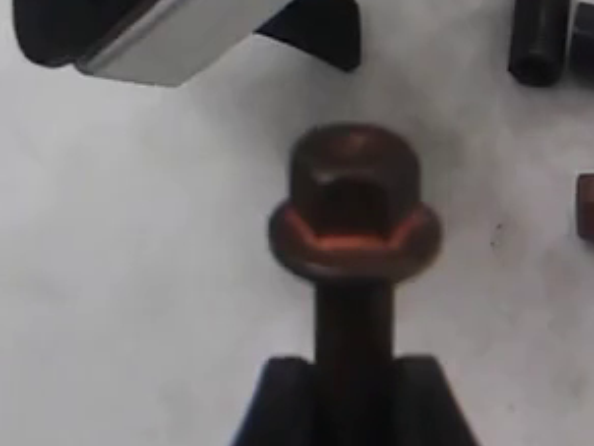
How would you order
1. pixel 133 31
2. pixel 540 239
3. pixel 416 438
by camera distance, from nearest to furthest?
pixel 416 438, pixel 133 31, pixel 540 239

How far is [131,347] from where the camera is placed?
0.279 meters

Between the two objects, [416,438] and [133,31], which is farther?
[133,31]

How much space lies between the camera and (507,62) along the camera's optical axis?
280mm

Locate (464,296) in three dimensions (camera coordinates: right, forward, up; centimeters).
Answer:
(4.4, 26.5, -1.9)

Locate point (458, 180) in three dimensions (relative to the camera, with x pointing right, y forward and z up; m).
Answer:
(0.044, 0.273, 0.012)

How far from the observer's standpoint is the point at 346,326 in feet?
0.355

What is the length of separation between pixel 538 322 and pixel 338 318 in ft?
0.528

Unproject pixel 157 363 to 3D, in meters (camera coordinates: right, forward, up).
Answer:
(-0.037, 0.276, -0.037)

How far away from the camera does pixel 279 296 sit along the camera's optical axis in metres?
0.274

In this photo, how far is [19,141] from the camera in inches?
12.06

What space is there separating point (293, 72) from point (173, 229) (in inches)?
2.23

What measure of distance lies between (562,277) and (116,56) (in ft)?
0.461

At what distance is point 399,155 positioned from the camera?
0.104 metres

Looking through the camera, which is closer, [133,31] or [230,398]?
[133,31]

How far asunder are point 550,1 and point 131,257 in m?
0.136

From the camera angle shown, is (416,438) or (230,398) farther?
(230,398)

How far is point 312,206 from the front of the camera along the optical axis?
0.105 meters

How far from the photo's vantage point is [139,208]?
11.45 inches

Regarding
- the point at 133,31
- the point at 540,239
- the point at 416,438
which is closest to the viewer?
the point at 416,438

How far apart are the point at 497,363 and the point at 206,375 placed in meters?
0.076

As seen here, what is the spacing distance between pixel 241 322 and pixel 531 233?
0.266 feet

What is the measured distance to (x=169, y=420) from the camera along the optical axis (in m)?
0.271
